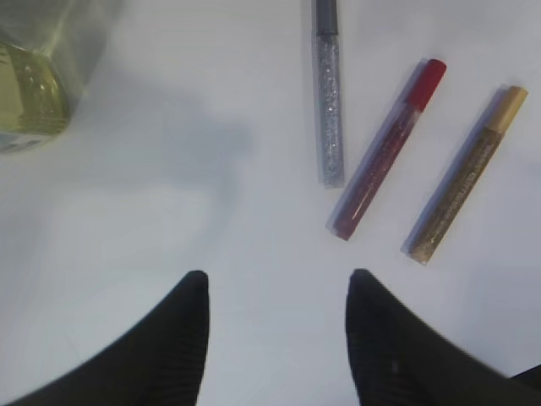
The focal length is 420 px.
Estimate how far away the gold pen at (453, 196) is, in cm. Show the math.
Actual span ≈ 12.9 cm
Edge pixels: (415, 260), (519, 87)
Span in pixels = sqrt((519 - 415)^2 + (260 - 87)^2) = 202 px
Depth = focal length * actual span / span in pixels = 420 * 12.9 / 202 = 26.8 cm
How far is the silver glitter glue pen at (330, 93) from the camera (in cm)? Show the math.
Actual span ≈ 1.4 cm
Edge pixels: (318, 94), (340, 93)
Span in pixels = sqrt((340 - 318)^2 + (94 - 93)^2) = 22 px
Depth = focal length * actual span / span in pixels = 420 * 1.4 / 22 = 26.7 cm
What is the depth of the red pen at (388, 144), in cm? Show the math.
Actual span ≈ 13.0 cm
Edge pixels: (336, 235), (438, 60)
Span in pixels = sqrt((438 - 336)^2 + (235 - 60)^2) = 203 px
Depth = focal length * actual span / span in pixels = 420 * 13.0 / 203 = 26.9 cm
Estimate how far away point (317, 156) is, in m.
0.282
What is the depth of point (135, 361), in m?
0.074
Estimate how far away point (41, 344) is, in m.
0.298
